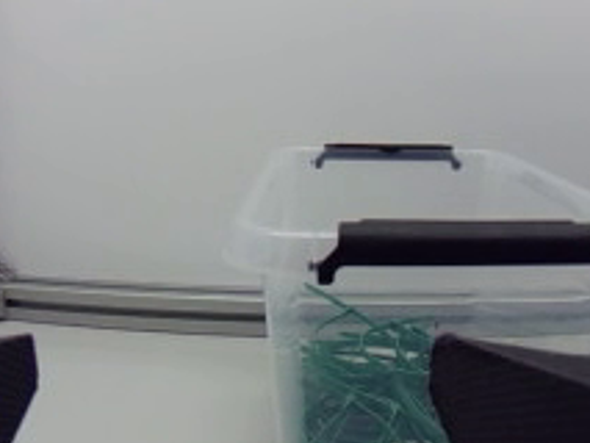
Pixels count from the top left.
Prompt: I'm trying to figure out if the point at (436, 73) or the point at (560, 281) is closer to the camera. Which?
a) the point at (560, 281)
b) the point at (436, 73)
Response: a) the point at (560, 281)

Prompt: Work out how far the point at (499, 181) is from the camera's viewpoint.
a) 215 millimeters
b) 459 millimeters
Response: b) 459 millimeters

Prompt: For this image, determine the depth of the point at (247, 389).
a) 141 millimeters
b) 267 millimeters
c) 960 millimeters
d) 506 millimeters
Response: d) 506 millimeters

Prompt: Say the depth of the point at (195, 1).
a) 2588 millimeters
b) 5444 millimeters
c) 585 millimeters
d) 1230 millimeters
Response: c) 585 millimeters

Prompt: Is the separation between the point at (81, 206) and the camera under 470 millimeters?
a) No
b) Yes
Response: a) No

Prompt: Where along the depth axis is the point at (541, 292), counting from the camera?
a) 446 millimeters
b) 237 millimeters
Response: b) 237 millimeters

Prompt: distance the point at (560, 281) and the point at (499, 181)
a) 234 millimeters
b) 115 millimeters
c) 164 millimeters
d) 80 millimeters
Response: a) 234 millimeters

